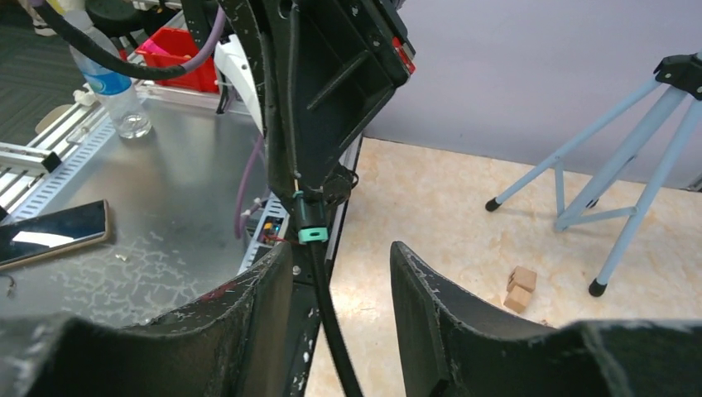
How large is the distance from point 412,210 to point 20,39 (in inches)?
122.85

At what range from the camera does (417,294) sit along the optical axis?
93 millimetres

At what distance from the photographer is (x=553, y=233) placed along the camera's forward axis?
0.612 m

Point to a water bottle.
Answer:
[104,87]

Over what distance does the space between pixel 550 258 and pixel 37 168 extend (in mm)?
868

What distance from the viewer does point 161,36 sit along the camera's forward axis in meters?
0.791

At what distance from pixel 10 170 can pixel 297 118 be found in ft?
2.373

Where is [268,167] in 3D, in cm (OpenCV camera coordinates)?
(-3.7, -1.5, 16.0)

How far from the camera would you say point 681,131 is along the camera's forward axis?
39.1cm

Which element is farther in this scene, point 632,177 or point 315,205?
point 632,177

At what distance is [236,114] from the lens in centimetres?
75.1

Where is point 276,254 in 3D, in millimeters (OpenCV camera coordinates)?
(-26, 19, 126)

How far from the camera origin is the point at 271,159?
6.21 inches

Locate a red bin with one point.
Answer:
[176,52]

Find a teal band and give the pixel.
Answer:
[308, 234]

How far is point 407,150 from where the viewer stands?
28.43 inches

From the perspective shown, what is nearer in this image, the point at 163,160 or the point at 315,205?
the point at 315,205

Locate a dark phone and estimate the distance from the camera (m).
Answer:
(51, 233), 0.525 m

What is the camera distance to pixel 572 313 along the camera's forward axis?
51.9 cm

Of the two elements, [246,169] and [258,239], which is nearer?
[258,239]

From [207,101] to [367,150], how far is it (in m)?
0.370
